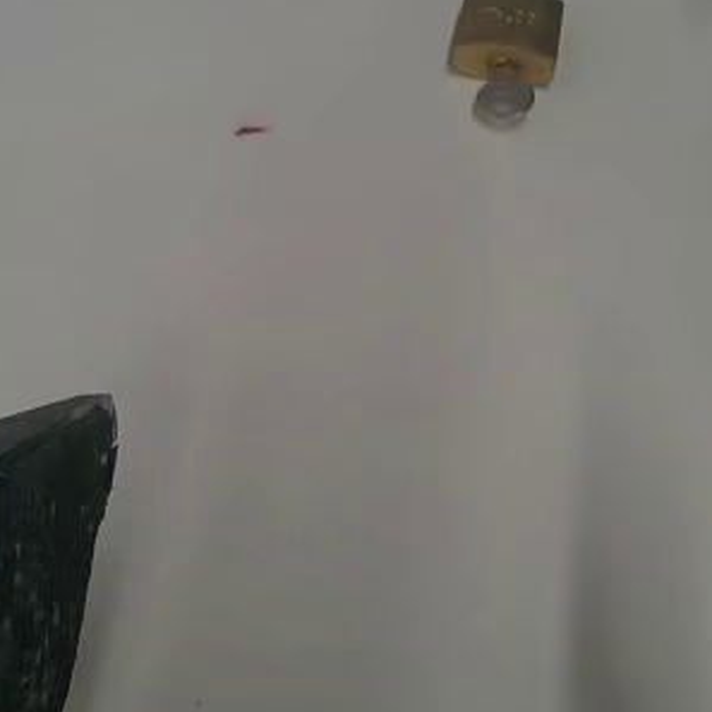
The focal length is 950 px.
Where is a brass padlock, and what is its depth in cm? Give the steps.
Position in the image: (514, 10)
Endpoints: (462, 13), (559, 26)
Size in the image = √((559 − 462)² + (26 − 13)²) = 98 px
True size ≈ 2.2 cm
Depth = focal length × true size / size in the image = 950 × 2.2 / 98 = 21.3 cm
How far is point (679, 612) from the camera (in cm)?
15.0
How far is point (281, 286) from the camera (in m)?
0.18
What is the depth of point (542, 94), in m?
0.22
